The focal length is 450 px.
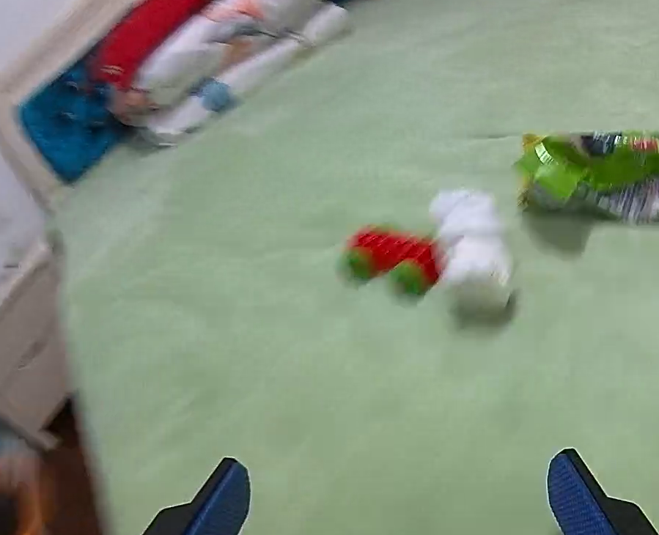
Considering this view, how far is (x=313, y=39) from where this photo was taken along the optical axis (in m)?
1.209

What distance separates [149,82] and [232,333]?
37.98 inches

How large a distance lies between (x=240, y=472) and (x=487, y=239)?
150 mm

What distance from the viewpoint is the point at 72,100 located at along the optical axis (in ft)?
4.369

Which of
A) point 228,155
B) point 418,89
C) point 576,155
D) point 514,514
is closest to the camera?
point 514,514

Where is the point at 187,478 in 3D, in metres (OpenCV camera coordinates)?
(-0.081, 0.110, 0.218)

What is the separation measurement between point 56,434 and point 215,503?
1.713 metres

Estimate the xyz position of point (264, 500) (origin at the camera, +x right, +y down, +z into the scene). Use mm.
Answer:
(-32, 103, 184)

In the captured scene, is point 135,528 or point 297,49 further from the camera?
point 297,49

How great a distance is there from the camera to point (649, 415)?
0.424 ft

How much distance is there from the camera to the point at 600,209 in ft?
0.714

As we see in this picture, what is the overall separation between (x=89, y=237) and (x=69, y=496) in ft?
2.876

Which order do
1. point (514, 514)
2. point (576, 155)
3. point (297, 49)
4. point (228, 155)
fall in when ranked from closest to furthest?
point (514, 514) < point (576, 155) < point (228, 155) < point (297, 49)

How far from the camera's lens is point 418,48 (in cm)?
73.7

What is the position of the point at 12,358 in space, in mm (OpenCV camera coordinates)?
(-1070, 239, 1212)

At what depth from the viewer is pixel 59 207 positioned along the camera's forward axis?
1.340m

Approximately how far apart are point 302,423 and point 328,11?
1.350 metres

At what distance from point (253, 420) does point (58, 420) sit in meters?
1.639

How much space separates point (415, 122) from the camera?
0.444m

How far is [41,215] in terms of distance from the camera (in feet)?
4.840

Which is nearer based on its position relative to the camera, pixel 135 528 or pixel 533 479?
pixel 533 479

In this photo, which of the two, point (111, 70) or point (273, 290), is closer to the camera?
point (273, 290)

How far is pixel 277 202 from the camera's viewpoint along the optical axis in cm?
43.4
